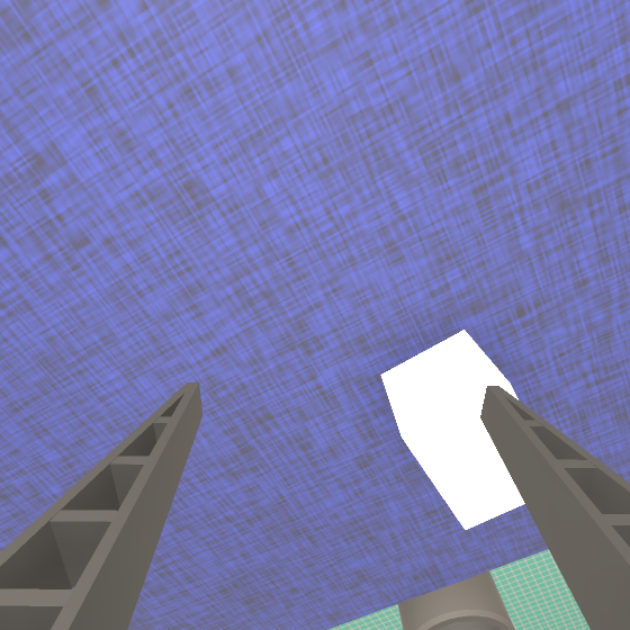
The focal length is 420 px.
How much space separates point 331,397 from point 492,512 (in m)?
0.109

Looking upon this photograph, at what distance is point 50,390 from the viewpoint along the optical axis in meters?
0.258

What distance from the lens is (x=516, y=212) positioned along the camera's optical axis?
8.80 inches

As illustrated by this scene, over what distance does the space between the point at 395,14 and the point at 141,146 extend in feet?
0.440

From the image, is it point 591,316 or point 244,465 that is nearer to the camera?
point 591,316

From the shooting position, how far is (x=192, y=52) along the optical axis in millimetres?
191

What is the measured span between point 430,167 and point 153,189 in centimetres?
14.2

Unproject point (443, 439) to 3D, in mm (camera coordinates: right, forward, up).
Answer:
(64, 207, -62)

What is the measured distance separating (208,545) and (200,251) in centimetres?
22.7

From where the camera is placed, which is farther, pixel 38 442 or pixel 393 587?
pixel 393 587

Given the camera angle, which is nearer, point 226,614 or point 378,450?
point 378,450

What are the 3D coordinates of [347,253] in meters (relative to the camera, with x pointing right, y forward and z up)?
(0.018, 0.230, 0.034)

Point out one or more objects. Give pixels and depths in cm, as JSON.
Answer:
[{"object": "block", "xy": [453, 426], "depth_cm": 20.4}]

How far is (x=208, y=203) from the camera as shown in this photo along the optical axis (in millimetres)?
217

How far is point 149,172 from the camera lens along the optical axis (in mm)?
211

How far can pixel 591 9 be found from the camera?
0.620ft

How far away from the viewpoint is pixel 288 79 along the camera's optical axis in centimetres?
19.6

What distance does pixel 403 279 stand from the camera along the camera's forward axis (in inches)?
9.31
